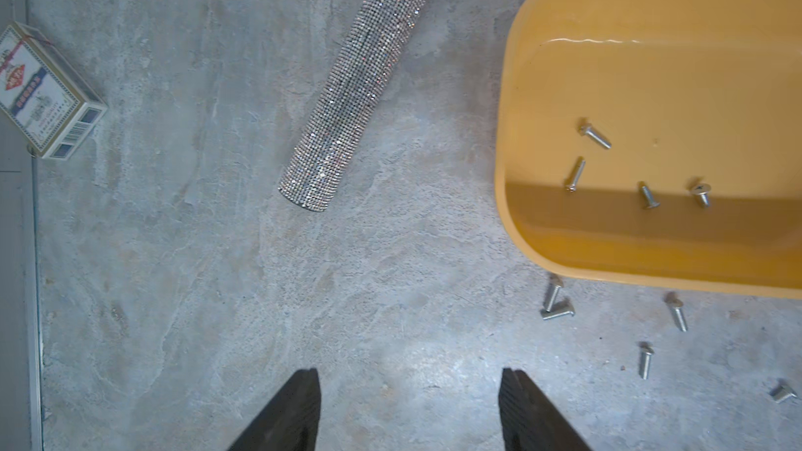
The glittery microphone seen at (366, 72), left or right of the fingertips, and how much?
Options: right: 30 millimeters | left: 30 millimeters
left: 30 millimeters
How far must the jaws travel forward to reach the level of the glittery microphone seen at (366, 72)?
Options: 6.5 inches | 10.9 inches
6.5 inches
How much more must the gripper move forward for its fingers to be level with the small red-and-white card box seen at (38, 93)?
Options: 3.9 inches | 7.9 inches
7.9 inches
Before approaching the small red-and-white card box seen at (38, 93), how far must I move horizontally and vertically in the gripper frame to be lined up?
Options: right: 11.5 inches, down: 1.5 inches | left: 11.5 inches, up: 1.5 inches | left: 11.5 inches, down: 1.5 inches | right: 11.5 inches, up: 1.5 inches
left: 11.5 inches, up: 1.5 inches
